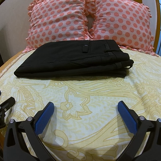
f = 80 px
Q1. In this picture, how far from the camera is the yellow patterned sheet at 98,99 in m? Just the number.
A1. 0.123

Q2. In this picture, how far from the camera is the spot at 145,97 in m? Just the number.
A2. 0.100

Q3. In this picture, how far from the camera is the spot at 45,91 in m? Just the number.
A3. 0.142

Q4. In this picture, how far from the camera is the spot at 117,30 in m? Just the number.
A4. 0.297

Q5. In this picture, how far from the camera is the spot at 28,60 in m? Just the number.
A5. 0.225

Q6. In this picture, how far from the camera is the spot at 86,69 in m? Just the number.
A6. 0.150

